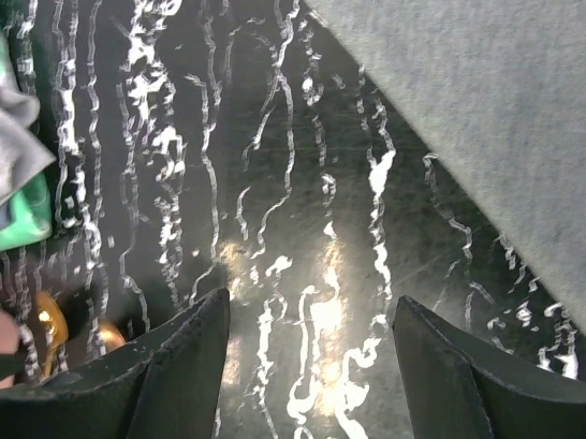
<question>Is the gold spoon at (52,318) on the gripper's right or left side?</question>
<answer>left</answer>
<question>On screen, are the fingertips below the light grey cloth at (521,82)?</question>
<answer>yes</answer>
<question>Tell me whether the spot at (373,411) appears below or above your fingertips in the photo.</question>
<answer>below</answer>
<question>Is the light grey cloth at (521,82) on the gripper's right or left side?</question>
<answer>right</answer>
